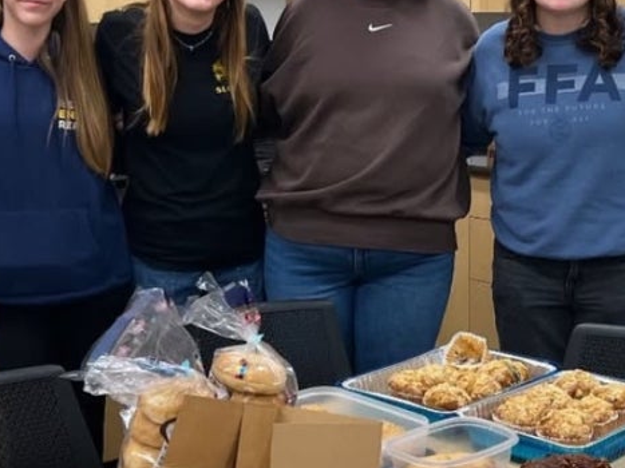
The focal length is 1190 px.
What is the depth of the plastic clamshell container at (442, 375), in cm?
199.4
